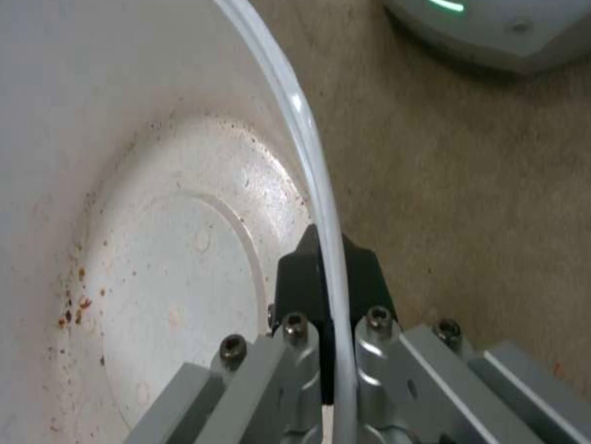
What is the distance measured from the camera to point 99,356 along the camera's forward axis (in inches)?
7.61

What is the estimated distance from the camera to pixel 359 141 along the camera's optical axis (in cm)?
73.6

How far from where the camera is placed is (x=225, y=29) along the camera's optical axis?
132mm

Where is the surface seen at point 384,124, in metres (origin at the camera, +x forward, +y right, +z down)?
(0.709, 0.197, -0.161)

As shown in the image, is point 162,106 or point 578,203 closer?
point 162,106

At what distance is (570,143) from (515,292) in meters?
0.212

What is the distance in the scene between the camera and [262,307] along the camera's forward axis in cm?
17.1

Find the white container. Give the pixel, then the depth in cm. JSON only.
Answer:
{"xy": [151, 244], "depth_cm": 19.4}

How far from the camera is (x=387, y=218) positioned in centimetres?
70.5

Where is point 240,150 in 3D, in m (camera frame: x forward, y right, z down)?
(0.184, -0.031, -0.031)

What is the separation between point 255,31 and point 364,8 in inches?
27.99

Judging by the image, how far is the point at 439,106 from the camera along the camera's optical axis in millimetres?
651

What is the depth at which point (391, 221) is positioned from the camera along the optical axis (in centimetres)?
70.2

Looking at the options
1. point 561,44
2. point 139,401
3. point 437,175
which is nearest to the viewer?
point 139,401

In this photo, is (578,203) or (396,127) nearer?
(578,203)

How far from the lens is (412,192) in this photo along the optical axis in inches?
26.71

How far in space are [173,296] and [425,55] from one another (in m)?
0.658

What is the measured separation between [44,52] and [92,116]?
0.035 meters
